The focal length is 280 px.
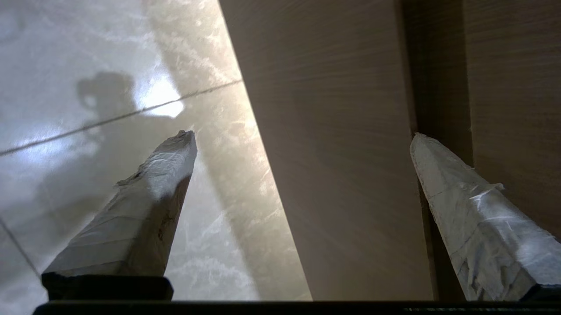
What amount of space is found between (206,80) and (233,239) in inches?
14.34

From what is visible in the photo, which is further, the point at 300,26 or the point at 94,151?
the point at 94,151

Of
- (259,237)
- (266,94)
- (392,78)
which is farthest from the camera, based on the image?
(259,237)

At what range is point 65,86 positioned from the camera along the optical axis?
0.48 meters

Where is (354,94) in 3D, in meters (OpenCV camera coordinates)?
(0.048, -0.042, 0.188)

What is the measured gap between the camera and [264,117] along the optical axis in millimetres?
368

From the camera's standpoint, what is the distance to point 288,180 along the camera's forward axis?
37.3 centimetres

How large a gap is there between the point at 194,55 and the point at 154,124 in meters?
0.16

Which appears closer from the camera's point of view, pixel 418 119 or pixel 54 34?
pixel 418 119

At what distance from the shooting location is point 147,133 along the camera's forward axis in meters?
0.55

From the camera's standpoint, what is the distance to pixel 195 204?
61.4 cm

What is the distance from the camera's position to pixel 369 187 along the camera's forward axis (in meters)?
0.20

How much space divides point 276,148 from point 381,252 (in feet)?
0.62

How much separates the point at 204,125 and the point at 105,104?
0.18 meters

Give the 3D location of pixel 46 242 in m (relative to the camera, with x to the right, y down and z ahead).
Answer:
(-0.426, 0.154, 0.507)

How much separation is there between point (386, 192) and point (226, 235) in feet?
1.75

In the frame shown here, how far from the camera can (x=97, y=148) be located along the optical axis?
0.52 meters

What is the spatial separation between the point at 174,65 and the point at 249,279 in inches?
20.58

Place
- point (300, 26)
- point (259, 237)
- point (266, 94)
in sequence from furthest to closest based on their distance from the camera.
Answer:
point (259, 237), point (266, 94), point (300, 26)

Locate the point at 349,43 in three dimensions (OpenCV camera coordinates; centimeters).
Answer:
(4.1, -7.0, 17.3)

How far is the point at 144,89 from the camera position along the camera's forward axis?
1.754 feet

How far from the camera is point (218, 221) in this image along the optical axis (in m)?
0.64

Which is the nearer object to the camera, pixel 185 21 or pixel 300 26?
pixel 300 26
